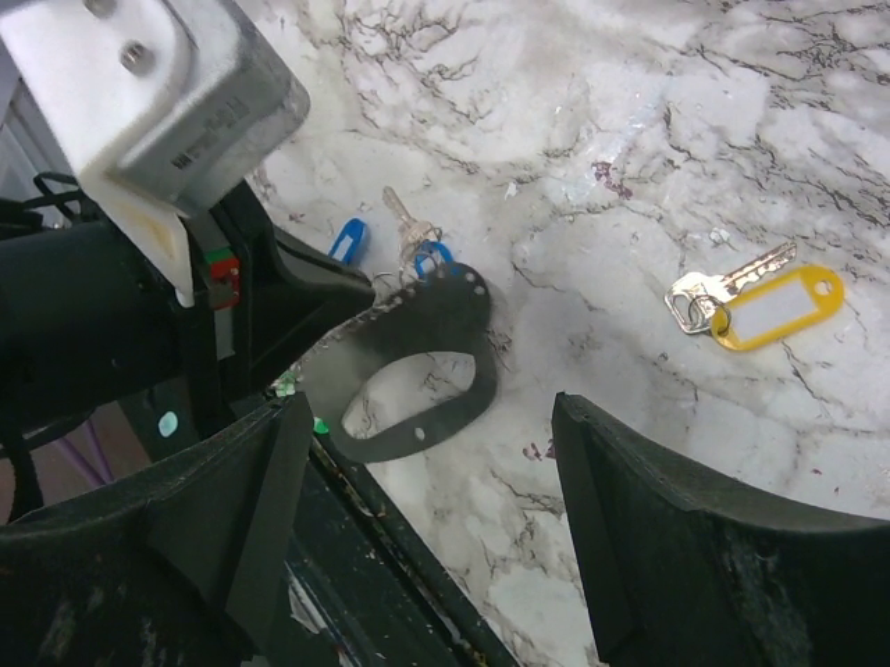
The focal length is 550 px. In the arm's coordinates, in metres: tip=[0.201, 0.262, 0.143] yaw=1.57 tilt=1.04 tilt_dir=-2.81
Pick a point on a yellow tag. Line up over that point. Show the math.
Yellow tag: at (764, 307)
Going straight down, the gripper lands at: (574, 395)
Error right in the image ≈ 0.082 m
Error up in the image ≈ 0.035 m
Image right, in the arm's axes = (cos(yaw), sin(yaw)) = (cos(1.57), sin(1.57)) = (0.001, 1.000)
Image up, in the arm's axes = (-sin(yaw), cos(yaw)) = (-1.000, 0.001)
Move = error right * image right + error up * image up = 0.082 * (0.001, 1.000) + 0.035 * (-1.000, 0.001) = (-0.035, 0.082) m
Target = tip + move = (0.201, 0.262) + (-0.035, 0.082) = (0.166, 0.344) m
Distance to move = sqrt((-0.035)^2 + 0.082^2) = 0.089 m
Lined up to begin with (within 0.02 m)? 0.089 >= 0.02, so no
